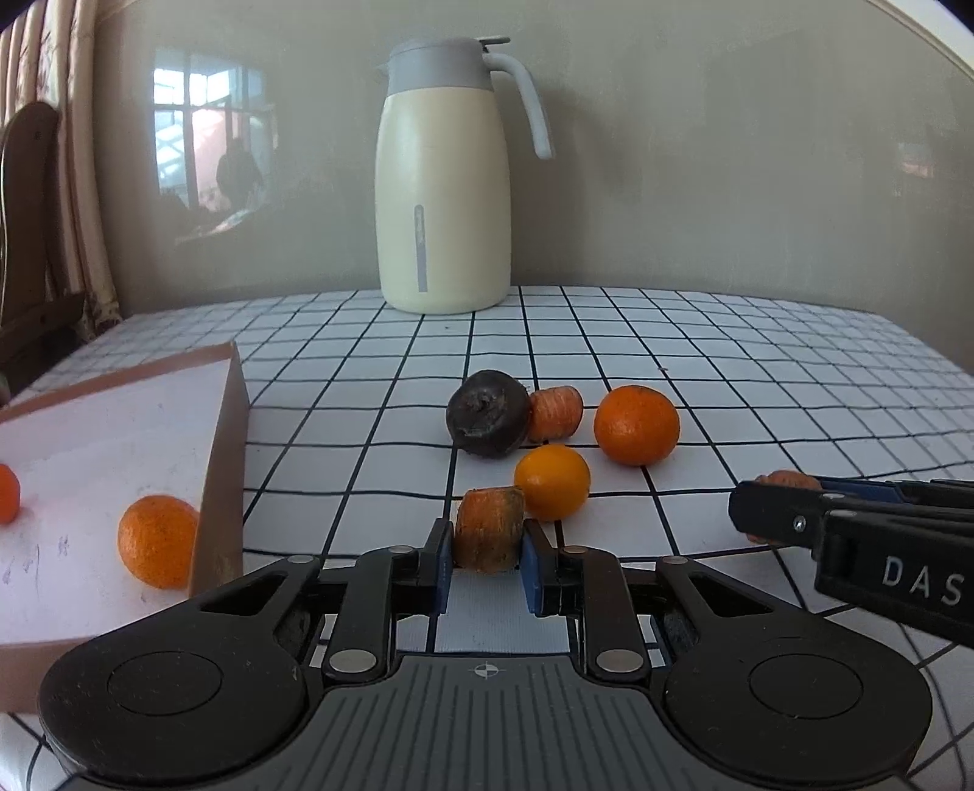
Check whether the dark fruit at (488, 415) measures more than 3 centimetres from side to side. Return a boolean. true
What's the camera depth reading for the cream thermos jug at (441, 152) in cm? 34.4 centimetres
Which has the larger distance to the camera, the small orange at (553, 476) or the dark fruit at (488, 415)? the dark fruit
